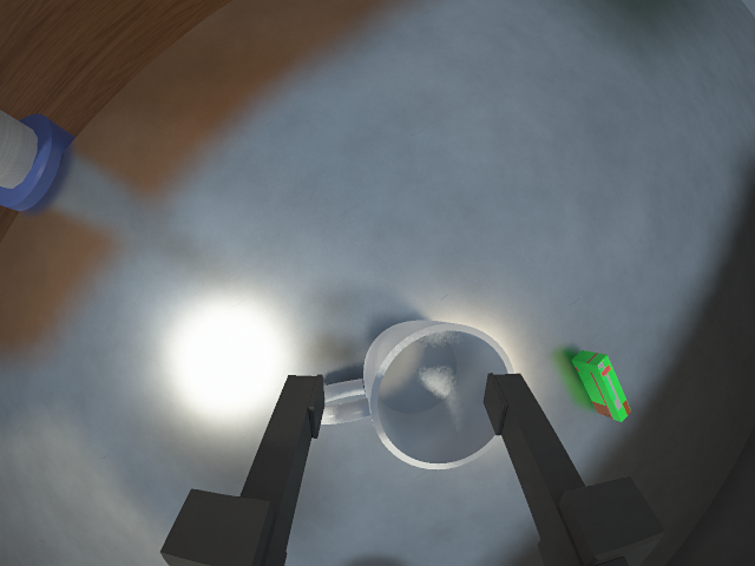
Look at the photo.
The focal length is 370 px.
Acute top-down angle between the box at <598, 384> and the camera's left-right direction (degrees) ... 56
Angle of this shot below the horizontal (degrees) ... 83
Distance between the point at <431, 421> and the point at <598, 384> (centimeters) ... 13.7
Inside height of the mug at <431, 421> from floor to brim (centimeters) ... 8.0
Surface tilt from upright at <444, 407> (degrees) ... 6
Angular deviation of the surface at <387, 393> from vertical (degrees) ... 90
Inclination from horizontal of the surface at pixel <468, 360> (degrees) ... 87
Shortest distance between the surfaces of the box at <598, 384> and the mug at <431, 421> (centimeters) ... 9.6
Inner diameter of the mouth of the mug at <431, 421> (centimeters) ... 6.7
